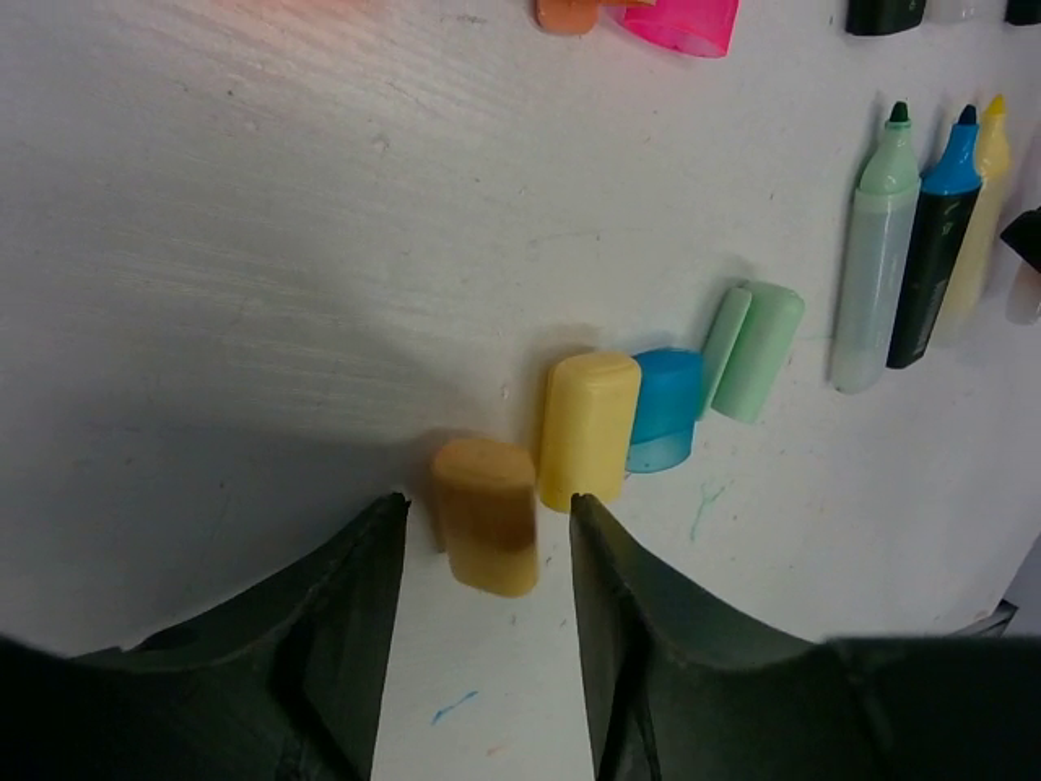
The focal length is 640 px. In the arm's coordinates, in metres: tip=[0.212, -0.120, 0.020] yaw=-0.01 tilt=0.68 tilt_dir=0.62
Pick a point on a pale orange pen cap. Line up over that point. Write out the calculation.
Pale orange pen cap: pixel (485, 524)
Where the gripper would land: (495, 500)
Error right in the image ≈ -0.004 m
Error up in the image ≈ -0.005 m
Image right, in the arm's axes = (cos(yaw), sin(yaw)) = (cos(-0.01), sin(-0.01)) = (1.000, -0.010)
Image up, in the arm's axes = (-sin(yaw), cos(yaw)) = (0.010, 1.000)
Move = error right × image right + error up × image up = -0.004 × (1.000, -0.010) + (-0.005) × (0.010, 1.000) = (-0.004, -0.005) m
Goal = tip + move = (0.212, -0.120) + (-0.004, -0.005) = (0.208, -0.125) m
Distance to move = √((-0.004)² + (-0.005)²) = 0.006 m
Lined up to begin with (within 0.02 m)? 0.006 < 0.02, so yes
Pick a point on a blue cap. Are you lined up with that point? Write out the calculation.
Blue cap: pixel (666, 407)
Where the gripper would land: (495, 500)
Error right in the image ≈ 0.055 m
Error up in the image ≈ 0.008 m
Image right, in the arm's axes = (cos(yaw), sin(yaw)) = (cos(-0.01), sin(-0.01)) = (1.000, -0.010)
Image up, in the arm's axes = (-sin(yaw), cos(yaw)) = (0.010, 1.000)
Move = error right × image right + error up × image up = 0.055 × (1.000, -0.010) + 0.008 × (0.010, 1.000) = (0.055, 0.007) m
Goal = tip + move = (0.212, -0.120) + (0.055, 0.007) = (0.267, -0.113) m
Distance to move = √(0.055² + 0.007²) = 0.055 m
Lined up (within 0.02 m)? 0.055 ≥ 0.02, so no
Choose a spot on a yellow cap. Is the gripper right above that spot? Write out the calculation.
Yellow cap: pixel (589, 431)
Where the gripper would land: (495, 500)
Error right in the image ≈ 0.025 m
Error up in the image ≈ 0.011 m
Image right, in the arm's axes = (cos(yaw), sin(yaw)) = (cos(-0.01), sin(-0.01)) = (1.000, -0.010)
Image up, in the arm's axes = (-sin(yaw), cos(yaw)) = (0.010, 1.000)
Move = error right × image right + error up × image up = 0.025 × (1.000, -0.010) + 0.011 × (0.010, 1.000) = (0.025, 0.011) m
Goal = tip + move = (0.212, -0.120) + (0.025, 0.011) = (0.237, -0.109) m
Distance to move = √(0.025² + 0.011²) = 0.027 m
Lined up (within 0.02 m)? 0.027 ≥ 0.02, so no
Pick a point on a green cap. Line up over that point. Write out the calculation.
Green cap: pixel (749, 349)
Where the gripper would land: (495, 500)
Error right in the image ≈ 0.084 m
Error up in the image ≈ 0.020 m
Image right, in the arm's axes = (cos(yaw), sin(yaw)) = (cos(-0.01), sin(-0.01)) = (1.000, -0.010)
Image up, in the arm's axes = (-sin(yaw), cos(yaw)) = (0.010, 1.000)
Move = error right × image right + error up × image up = 0.084 × (1.000, -0.010) + 0.020 × (0.010, 1.000) = (0.084, 0.019) m
Goal = tip + move = (0.212, -0.120) + (0.084, 0.019) = (0.296, -0.101) m
Distance to move = √(0.084² + 0.019²) = 0.086 m
Lined up to begin with (within 0.02 m)? 0.086 ≥ 0.02, so no
